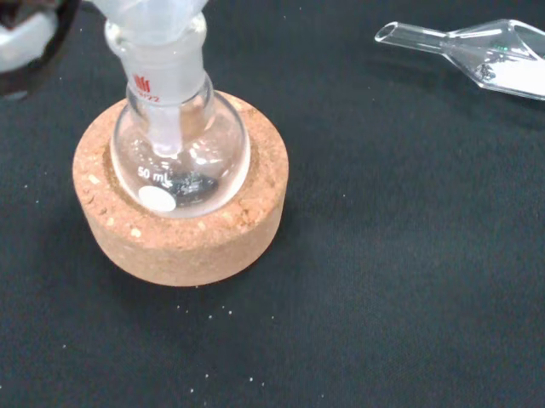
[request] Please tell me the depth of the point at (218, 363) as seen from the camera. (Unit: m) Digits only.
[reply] 0.181
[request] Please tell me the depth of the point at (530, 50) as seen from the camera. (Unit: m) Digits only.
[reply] 0.274
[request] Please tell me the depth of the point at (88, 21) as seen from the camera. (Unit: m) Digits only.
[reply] 0.279
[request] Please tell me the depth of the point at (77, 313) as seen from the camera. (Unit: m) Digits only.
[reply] 0.186
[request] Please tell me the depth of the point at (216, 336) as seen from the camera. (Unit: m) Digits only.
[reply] 0.186
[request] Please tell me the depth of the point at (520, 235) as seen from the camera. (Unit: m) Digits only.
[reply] 0.225
